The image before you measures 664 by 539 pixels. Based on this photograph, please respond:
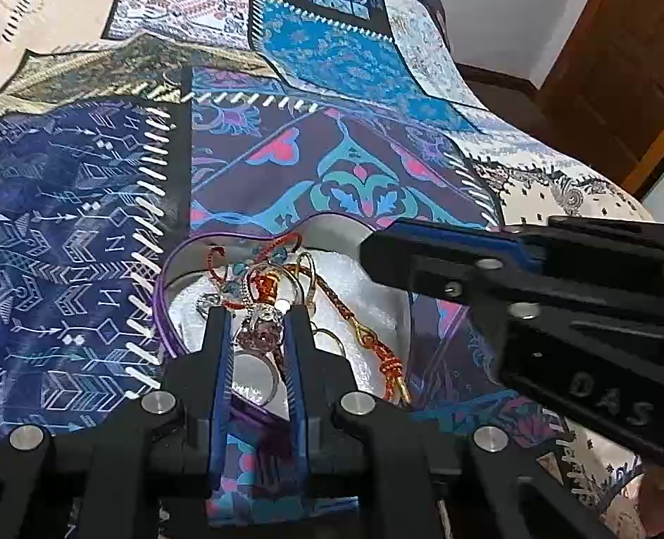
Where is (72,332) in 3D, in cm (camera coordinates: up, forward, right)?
(-2.7, 14.4, -9.8)

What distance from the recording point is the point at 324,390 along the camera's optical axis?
0.300 ft

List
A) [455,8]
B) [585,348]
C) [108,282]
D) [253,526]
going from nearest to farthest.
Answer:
[585,348] → [253,526] → [108,282] → [455,8]

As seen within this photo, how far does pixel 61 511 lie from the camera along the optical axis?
0.193 ft

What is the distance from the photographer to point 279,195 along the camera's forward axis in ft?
0.705

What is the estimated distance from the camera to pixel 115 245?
0.557ft

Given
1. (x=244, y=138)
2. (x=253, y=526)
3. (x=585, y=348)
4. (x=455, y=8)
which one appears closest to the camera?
(x=585, y=348)

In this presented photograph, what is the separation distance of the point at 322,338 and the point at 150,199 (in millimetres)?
101

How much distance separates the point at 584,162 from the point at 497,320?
213.9cm

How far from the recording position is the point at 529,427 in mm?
204

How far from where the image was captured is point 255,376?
14.5 cm

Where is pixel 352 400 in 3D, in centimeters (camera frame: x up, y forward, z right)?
(-2.7, 8.6, 0.5)

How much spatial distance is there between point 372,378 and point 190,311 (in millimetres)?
70

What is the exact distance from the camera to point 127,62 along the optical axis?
0.285 meters

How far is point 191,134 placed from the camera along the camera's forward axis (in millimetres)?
215

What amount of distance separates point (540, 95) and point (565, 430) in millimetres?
2242

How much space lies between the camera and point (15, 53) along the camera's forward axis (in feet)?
0.946

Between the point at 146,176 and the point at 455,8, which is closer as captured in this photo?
the point at 146,176

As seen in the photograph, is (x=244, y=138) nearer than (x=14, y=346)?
No

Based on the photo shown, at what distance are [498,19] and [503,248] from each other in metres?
1.987

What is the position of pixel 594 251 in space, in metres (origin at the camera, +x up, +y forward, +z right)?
(0.003, 0.129, 0.091)

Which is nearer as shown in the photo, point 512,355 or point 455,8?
point 512,355

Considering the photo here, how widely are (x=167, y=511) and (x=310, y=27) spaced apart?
55.7 cm
